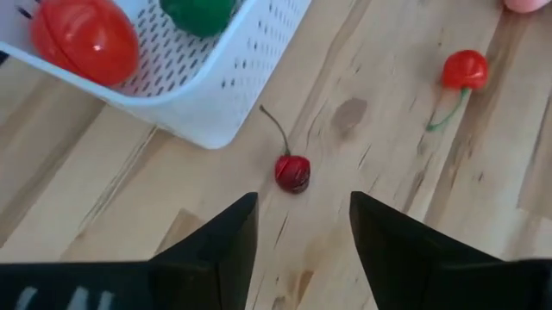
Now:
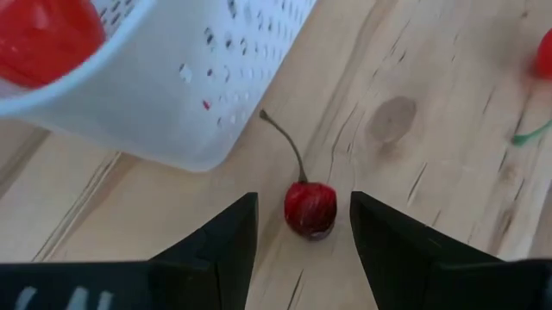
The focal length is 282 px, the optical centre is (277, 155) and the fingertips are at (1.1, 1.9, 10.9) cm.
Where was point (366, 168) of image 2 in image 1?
[331, 147]
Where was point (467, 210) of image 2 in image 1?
[396, 175]
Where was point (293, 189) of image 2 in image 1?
[280, 160]
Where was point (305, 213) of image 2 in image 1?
[289, 177]
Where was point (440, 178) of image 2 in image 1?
[379, 154]
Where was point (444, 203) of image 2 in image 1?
[381, 170]
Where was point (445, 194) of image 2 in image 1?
[382, 164]
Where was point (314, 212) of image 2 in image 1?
[295, 175]
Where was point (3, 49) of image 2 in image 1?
[70, 54]
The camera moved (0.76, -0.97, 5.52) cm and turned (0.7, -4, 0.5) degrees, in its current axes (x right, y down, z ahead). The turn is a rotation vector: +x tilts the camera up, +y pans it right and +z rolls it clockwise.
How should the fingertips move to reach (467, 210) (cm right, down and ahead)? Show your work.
Same point in image 1: (396, 175)
Lens distortion: small
Without the rotation = (396, 175) rotated by (-0.7, 4, -0.5) degrees = (420, 178)
Parallax in x = 420 - 467 = -47 px
Pixels from centre = 420 - 277 = 143 px
Depth = (focal length · move right - pixels from centre · move ahead) / parallax = (282 · 0.76 - 143 · 5.52) / (-47) = (214.32 - 789.36) / (-47) = -575.04 / (-47) = 12.2 cm
Right of the camera ≈ 8.4 cm
Down from the camera ≈ 2.4 cm
From the fingertips = (right, down, depth) - fingertips = (8.4, 2.4, 12.2) - (1.1, 1.9, 10.9) = (7.3, 0.5, 1.3) cm
Between the fingers? no
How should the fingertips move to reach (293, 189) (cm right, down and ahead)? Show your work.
Same point in image 1: (280, 160)
Lens distortion: small
Without the rotation = (280, 160) rotated by (-0.7, 4, -0.5) degrees = (300, 163)
Parallax in y = 163 - 189 = -26 px
Pixels from centre = 163 - 155 = 8 px
Depth = (focal length · move down - pixels from centre · move ahead) / parallax = (282 · (-0.97) - 8 · 5.52) / (-26) = (-273.54 - 44.16) / (-26) = -317.7 / (-26) = 12.2 cm
Right of the camera = (x - centre x) · depth / focal length = (293 - 277) · 12.2 / 282 = 0.7 cm
Down from the camera = (y - centre y) · depth / focal length = (189 - 155) · 12.2 / 282 = 1.5 cm
From the fingertips = (right, down, depth) - fingertips = (0.7, 1.5, 12.2) - (1.1, 1.9, 10.9) = (-0.4, -0.4, 1.3) cm
Between the fingers? maybe
